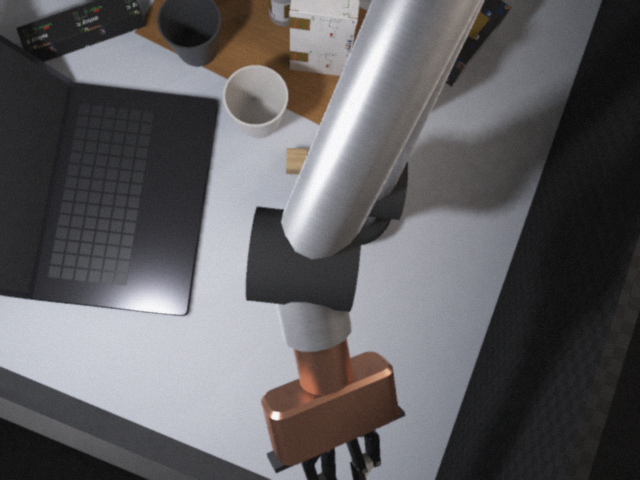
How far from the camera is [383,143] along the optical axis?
0.397m

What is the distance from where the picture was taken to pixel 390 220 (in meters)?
0.879

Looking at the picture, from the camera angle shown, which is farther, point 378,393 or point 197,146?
point 197,146

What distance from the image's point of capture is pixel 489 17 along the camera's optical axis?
2.948 feet

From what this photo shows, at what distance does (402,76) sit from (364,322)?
0.561 meters

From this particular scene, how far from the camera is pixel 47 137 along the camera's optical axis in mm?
870

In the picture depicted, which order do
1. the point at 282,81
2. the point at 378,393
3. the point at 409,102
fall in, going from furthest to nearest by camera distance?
the point at 282,81, the point at 378,393, the point at 409,102

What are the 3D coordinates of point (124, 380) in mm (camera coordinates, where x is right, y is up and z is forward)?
(-276, -199, 854)

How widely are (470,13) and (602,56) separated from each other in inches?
24.33

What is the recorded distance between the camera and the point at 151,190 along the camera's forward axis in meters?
0.891

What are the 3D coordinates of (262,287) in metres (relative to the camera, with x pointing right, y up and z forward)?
(-0.044, -0.036, 0.463)

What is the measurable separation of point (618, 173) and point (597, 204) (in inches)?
1.62

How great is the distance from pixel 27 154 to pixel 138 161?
0.487 ft

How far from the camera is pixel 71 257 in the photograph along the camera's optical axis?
86.8cm

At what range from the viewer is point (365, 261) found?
0.899 m

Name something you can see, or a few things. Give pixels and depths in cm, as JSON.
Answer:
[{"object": "laptop", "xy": [99, 189], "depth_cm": 88.7}, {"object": "cup", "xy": [191, 29], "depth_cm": 94.2}]

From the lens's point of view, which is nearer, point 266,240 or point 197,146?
point 266,240

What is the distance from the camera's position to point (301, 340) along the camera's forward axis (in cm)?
49.1
